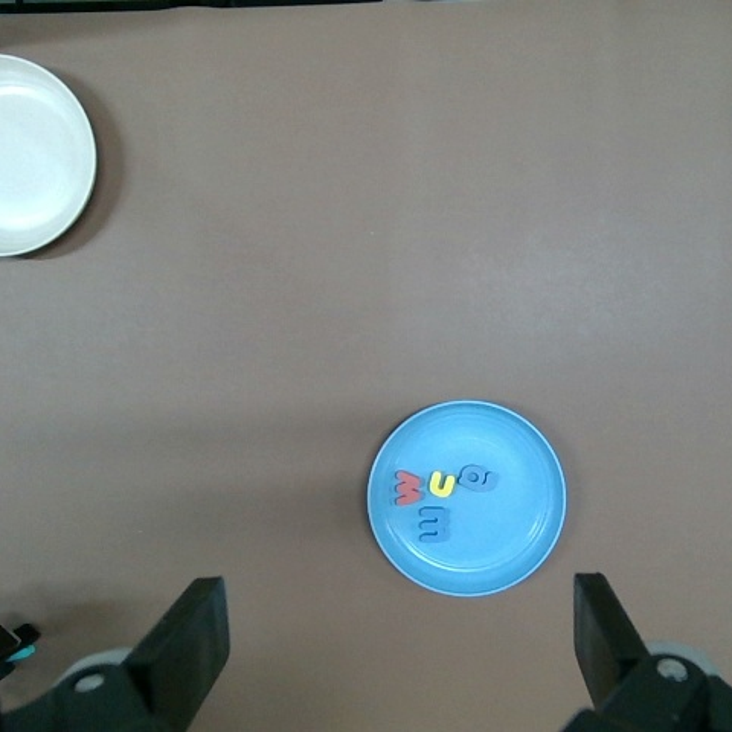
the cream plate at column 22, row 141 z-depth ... 608 millimetres.
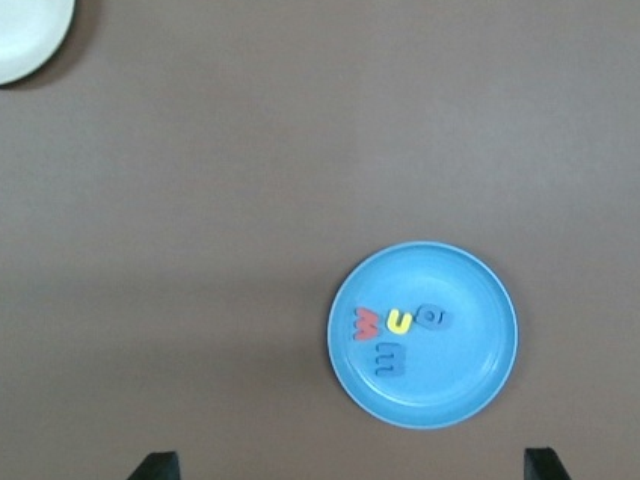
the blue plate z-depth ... 625 millimetres.
